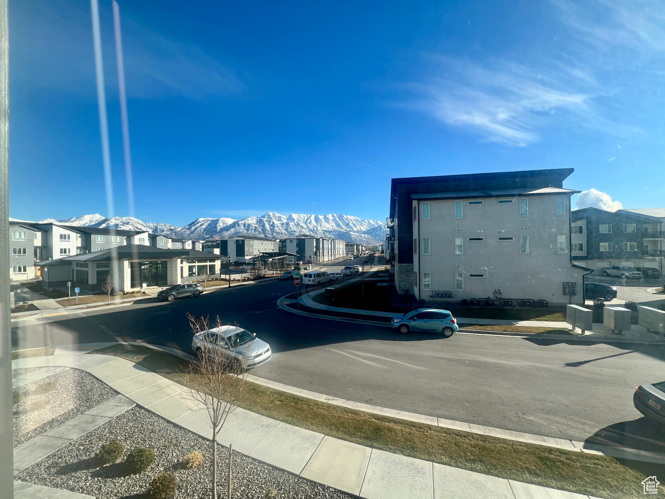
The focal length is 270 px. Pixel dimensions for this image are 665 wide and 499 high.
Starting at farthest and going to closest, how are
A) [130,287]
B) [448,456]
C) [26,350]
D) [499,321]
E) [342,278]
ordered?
[342,278] > [130,287] > [499,321] > [26,350] > [448,456]

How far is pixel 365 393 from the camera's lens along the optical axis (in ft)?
29.8

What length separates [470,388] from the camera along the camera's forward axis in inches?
370

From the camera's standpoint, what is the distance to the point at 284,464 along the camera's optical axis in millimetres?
5750

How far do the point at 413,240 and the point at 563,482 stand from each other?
77.9 feet

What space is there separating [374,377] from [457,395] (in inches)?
112

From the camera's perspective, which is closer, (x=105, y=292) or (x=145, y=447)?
(x=145, y=447)

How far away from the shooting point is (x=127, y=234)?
60844 mm

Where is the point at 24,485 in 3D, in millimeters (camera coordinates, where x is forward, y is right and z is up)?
(5188, -5827, -4458)

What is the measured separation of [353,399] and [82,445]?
6.92 meters

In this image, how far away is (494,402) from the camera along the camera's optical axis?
27.8 feet

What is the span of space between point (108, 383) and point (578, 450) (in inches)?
546

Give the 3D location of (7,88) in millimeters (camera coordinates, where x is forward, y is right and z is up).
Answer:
(2568, -3040, 1505)

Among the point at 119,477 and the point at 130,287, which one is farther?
the point at 130,287

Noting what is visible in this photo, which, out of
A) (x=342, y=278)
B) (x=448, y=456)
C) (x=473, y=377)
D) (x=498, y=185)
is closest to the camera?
(x=448, y=456)

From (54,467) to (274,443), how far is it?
4.54 metres

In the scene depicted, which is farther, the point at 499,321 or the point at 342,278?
the point at 342,278

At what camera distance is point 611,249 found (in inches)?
1804

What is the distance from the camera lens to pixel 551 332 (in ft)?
52.6

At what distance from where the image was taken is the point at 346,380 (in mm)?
10109

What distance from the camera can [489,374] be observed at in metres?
10.5

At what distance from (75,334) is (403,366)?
18.9m

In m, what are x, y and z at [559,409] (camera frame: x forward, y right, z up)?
(7.98, 6.61, -4.66)
